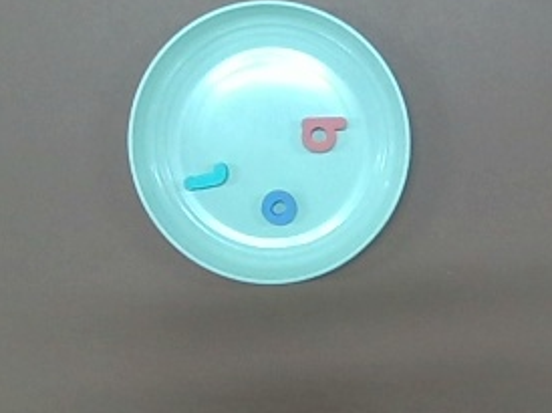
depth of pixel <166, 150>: 0.57 metres.
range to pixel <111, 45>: 0.57 metres.
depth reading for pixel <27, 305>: 0.60 metres.
